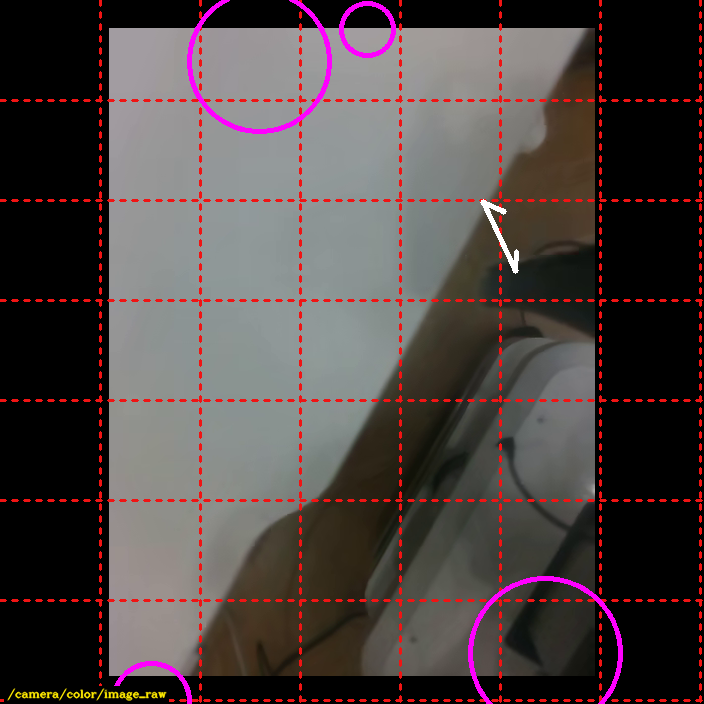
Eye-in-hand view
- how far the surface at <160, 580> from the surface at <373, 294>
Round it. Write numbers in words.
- Twenty-four centimetres
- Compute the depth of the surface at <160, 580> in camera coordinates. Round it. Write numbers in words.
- Forty-one centimetres
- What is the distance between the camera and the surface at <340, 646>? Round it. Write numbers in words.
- Forty-two centimetres
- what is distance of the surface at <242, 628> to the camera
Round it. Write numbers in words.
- Forty-two centimetres
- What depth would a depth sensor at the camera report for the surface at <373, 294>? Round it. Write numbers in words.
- Thirty-nine centimetres
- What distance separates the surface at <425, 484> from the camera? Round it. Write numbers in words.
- Forty-one centimetres
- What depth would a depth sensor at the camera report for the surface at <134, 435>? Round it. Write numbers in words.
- Forty-one centimetres
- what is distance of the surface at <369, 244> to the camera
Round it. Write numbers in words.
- Thirty-nine centimetres
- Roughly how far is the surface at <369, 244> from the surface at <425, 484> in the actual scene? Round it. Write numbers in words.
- Sixteen centimetres
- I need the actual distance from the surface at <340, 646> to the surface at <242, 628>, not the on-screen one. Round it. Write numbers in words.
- Seven centimetres
